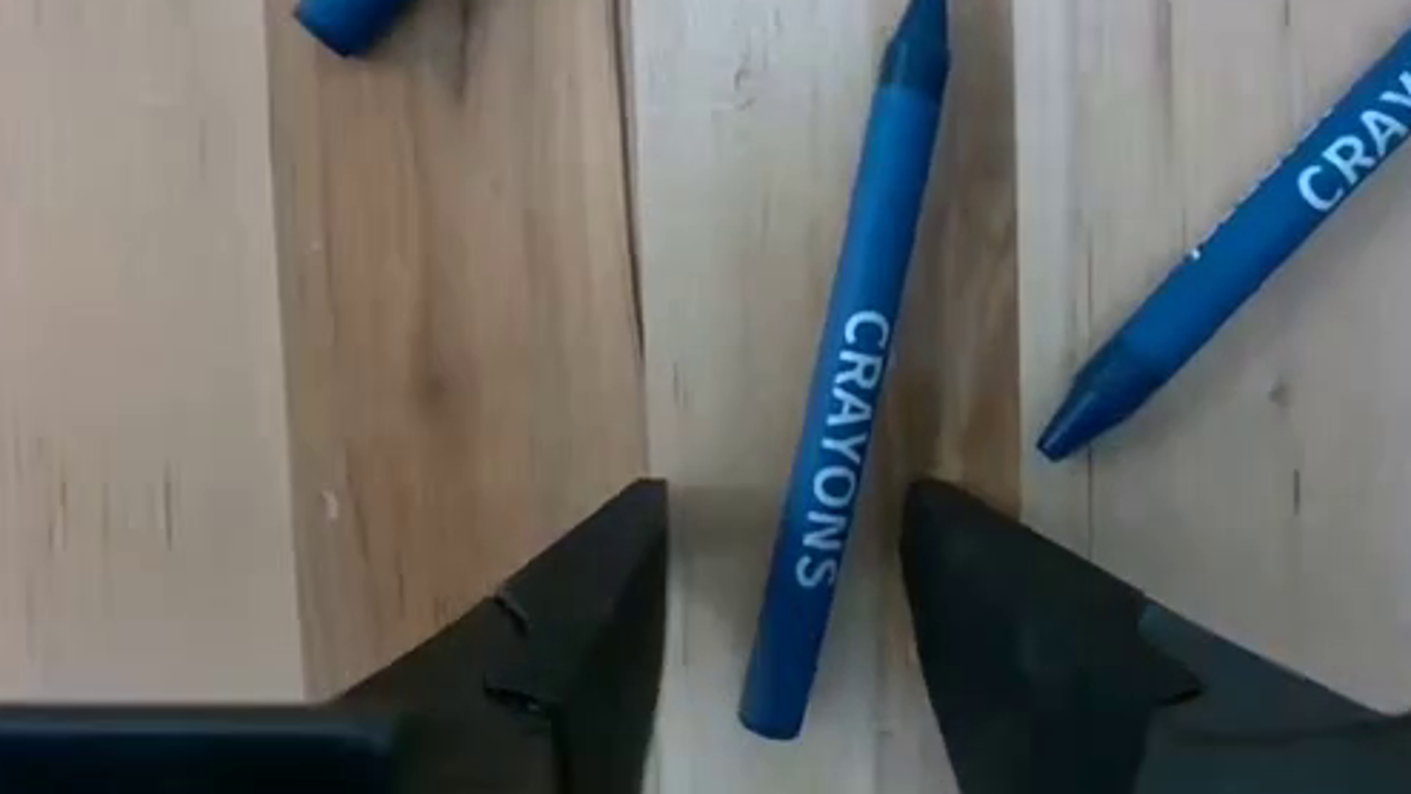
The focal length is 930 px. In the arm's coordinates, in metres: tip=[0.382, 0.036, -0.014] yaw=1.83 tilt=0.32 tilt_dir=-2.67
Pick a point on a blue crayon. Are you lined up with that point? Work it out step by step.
Blue crayon: pixel (841, 387)
Where the gripper would land: (803, 527)
Gap right in the image ≈ 0.004 m
Gap up in the image ≈ 0.016 m
Image right, in the arm's axes = (cos(yaw), sin(yaw)) = (cos(1.83), sin(1.83)) = (-0.256, 0.967)
Image up, in the arm's axes = (-sin(yaw), cos(yaw)) = (-0.967, -0.256)
Move = gap right × image right + gap up × image up = 0.004 × (-0.256, 0.967) + 0.016 × (-0.967, -0.256) = (-0.016, 0.000) m
Goal = tip + move = (0.382, 0.036) + (-0.016, 0.000) = (0.366, 0.036) m
Length of the move = √((-0.016)² + 0.000²) = 0.016 m
Lined up (within 0.02 m)? 0.016 < 0.02, so yes
